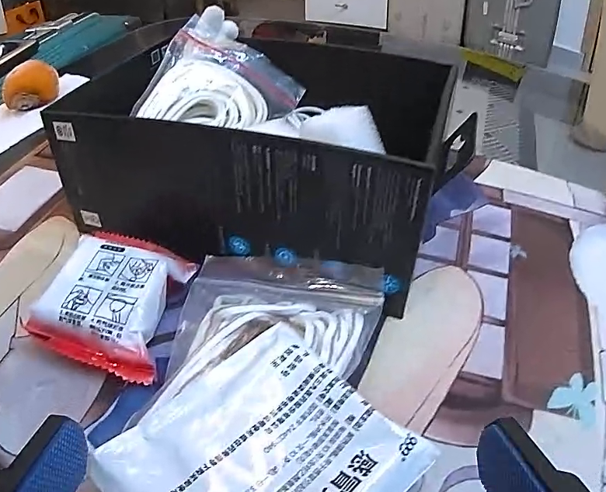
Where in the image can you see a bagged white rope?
(207,95)

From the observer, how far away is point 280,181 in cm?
17.4

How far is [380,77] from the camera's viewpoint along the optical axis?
25.0 centimetres

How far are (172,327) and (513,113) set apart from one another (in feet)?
1.11

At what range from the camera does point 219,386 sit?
0.14 meters

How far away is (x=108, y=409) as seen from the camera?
0.530ft

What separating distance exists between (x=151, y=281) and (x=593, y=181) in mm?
299

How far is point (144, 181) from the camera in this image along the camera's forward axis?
0.650 ft

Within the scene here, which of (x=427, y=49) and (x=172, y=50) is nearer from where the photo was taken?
(x=172, y=50)

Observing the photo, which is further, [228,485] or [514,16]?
[514,16]

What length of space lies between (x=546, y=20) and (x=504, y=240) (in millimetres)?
1665

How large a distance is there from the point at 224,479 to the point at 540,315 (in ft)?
0.52

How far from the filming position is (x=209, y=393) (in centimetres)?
13.4

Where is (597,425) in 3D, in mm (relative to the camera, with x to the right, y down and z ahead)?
(119, 69, 154)

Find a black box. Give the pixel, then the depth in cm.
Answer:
(261, 195), 18.1 cm

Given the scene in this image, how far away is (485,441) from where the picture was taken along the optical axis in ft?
0.33

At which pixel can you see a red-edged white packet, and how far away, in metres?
(98, 304), 0.171 metres

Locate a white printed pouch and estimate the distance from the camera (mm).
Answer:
[269,490], 112 mm

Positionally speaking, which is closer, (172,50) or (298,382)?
(298,382)

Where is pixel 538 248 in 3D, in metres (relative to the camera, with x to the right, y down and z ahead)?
(0.126, -0.001, 0.234)

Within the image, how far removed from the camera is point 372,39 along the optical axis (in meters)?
0.52
